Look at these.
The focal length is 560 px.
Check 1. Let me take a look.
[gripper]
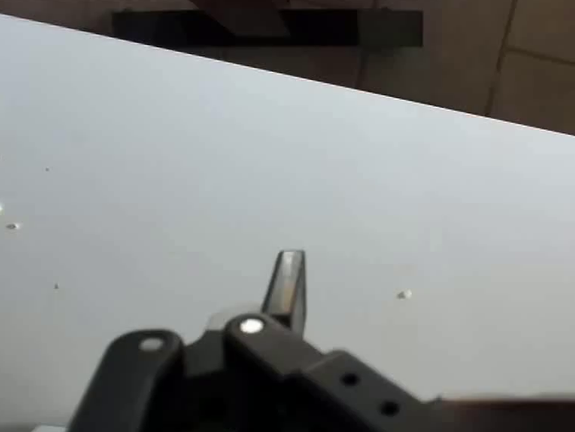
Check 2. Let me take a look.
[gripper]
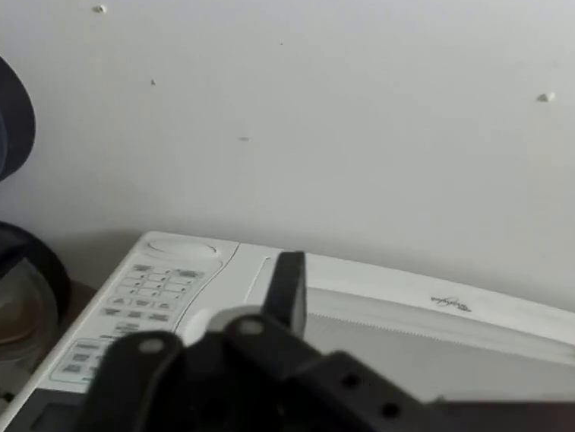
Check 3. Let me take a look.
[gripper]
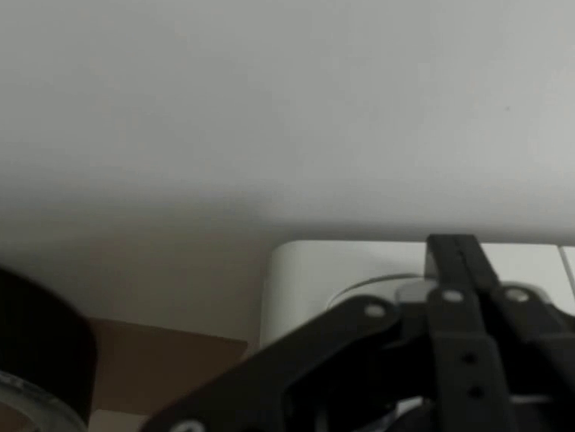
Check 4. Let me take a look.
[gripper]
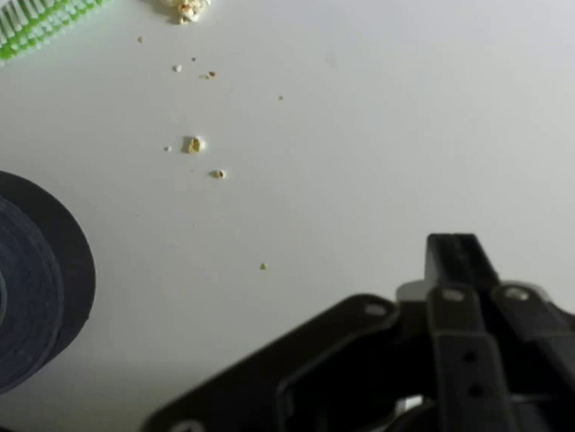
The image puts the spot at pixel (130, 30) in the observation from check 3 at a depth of 15 centimeters.
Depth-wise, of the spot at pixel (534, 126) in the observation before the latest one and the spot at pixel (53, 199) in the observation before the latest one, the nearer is the spot at pixel (534, 126) in the observation before the latest one.
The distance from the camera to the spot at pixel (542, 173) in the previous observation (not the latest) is 18 centimeters.
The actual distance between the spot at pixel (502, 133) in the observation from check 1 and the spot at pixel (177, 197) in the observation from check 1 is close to 33 centimeters.
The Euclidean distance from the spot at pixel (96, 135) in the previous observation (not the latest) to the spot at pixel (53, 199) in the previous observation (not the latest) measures 4 centimeters.
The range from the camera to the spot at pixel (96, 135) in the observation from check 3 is 18 centimeters.
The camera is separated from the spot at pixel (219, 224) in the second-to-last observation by 21 centimeters.
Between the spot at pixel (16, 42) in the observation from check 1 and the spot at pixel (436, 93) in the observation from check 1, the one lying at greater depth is the spot at pixel (436, 93) in the observation from check 1.
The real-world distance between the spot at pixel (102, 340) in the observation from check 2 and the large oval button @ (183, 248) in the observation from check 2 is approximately 13 centimeters.
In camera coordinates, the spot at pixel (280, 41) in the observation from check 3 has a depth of 15 centimeters.
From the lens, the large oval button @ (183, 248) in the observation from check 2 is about 55 centimeters away.
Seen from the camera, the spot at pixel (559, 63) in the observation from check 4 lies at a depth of 36 centimeters.
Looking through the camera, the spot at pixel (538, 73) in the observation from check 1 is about 127 centimeters away.
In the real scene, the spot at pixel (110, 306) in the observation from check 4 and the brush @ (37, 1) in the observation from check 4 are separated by 21 centimeters, point to point.
